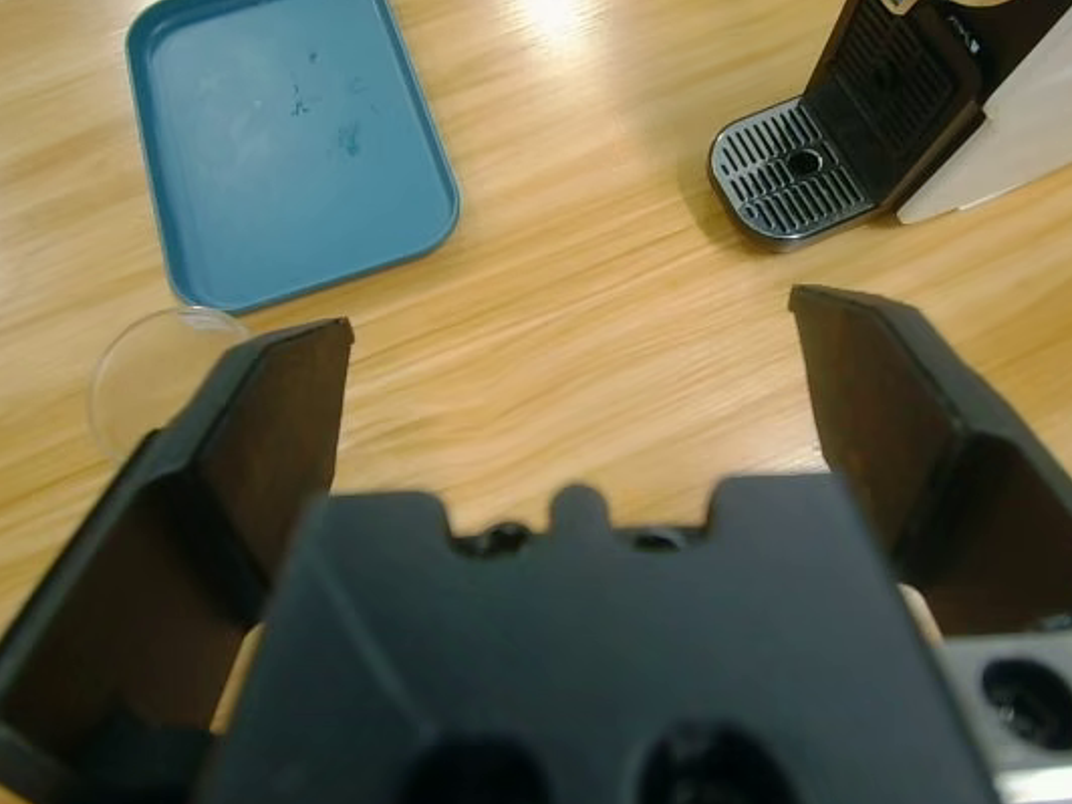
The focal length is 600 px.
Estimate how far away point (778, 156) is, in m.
0.346
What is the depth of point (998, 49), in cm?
23.3
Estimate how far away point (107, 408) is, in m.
0.250
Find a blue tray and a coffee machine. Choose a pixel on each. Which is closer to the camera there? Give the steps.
Blue tray: pixel (295, 156), depth ≈ 36.9 cm
Coffee machine: pixel (1012, 33), depth ≈ 22.5 cm
Depths: 22.5 < 36.9
Closer to the camera: coffee machine
